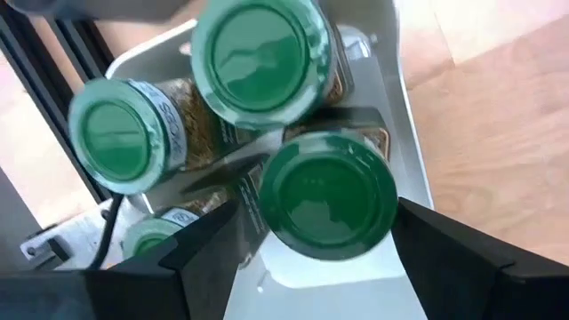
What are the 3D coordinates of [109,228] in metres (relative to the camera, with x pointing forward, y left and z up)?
(0.218, 0.135, -0.050)

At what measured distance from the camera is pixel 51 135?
9.70 inches

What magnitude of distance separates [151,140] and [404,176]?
15.5cm

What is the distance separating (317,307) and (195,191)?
5.11 inches

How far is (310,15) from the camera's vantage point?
0.079 m

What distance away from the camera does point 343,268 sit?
221mm

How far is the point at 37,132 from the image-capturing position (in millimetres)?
248

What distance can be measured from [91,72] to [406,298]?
279 mm

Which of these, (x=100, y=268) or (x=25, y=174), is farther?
(x=25, y=174)

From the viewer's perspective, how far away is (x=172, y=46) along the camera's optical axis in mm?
130

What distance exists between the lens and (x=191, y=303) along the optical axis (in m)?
0.065

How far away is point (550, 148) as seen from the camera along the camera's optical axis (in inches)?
6.61

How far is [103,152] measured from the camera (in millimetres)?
108

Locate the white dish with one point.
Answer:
(396, 133)

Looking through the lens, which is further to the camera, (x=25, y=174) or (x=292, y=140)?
(x=25, y=174)

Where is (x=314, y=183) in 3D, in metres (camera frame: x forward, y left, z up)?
(0.083, -0.008, -0.006)

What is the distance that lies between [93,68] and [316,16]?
19.2cm

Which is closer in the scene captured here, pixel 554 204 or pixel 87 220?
pixel 554 204
